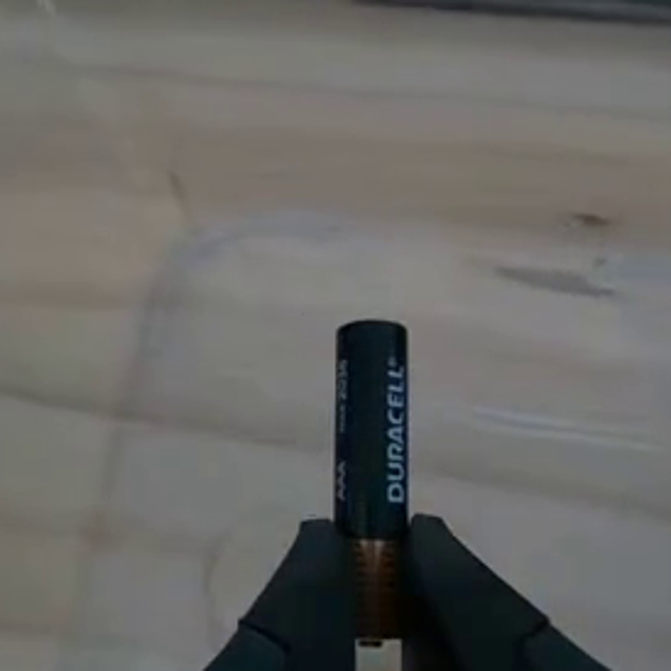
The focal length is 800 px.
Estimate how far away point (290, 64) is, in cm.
21.0
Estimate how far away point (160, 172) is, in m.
0.21
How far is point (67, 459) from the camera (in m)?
0.19
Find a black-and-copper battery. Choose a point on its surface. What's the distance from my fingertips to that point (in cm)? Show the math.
Where the fingertips would meet: pixel (360, 549), depth: about 10.9 cm
Black-and-copper battery: pixel (371, 339), depth: about 11.0 cm
Ahead = object depth - fingertip depth = 11.0 - 10.9 = 0.1 cm
Right of the fingertips: about 0.2 cm
Down from the fingertips: about -2.9 cm
Total distance = sqrt(ahead^2 + right^2 + down^2) = sqrt(0.1^2 + 0.2^2 + (-2.9)^2) = 2.9 cm
